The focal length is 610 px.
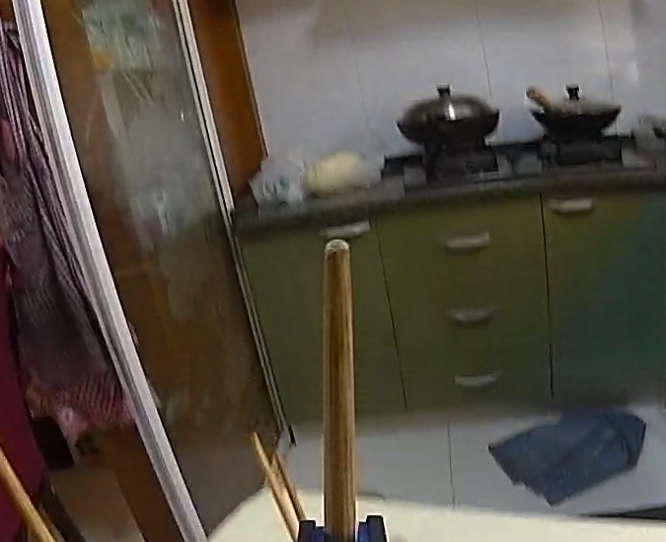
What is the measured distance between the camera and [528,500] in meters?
1.541

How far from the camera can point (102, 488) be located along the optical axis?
1994 mm

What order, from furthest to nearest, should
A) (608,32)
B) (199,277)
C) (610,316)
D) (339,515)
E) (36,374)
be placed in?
(608,32)
(610,316)
(199,277)
(36,374)
(339,515)

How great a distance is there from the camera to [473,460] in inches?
69.68

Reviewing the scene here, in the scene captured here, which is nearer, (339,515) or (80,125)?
(339,515)

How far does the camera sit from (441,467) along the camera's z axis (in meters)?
1.762

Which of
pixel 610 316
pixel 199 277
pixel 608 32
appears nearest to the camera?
pixel 199 277

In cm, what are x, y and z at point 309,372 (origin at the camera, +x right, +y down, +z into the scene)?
(-7.6, 32.4, 192.8)

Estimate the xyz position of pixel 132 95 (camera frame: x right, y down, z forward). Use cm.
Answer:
(-45.7, -42.5, 132.9)

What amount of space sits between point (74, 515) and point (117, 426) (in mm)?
737

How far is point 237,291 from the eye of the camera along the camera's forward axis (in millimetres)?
1819

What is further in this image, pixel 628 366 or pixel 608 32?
pixel 608 32

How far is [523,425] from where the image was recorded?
6.167 feet

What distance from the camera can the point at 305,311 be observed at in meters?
1.844

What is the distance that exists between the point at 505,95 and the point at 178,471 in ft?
5.444

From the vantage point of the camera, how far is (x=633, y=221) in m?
1.598

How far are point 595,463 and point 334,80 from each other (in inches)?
61.02

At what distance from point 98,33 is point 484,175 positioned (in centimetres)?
111.7

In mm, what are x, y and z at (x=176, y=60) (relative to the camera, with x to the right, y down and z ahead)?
(-431, -607, 1611)

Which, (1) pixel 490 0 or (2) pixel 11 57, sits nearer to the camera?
(2) pixel 11 57

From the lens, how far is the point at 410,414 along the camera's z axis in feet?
6.328

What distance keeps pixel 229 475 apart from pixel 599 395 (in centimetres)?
118.6

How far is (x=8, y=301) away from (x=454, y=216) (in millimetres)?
1177
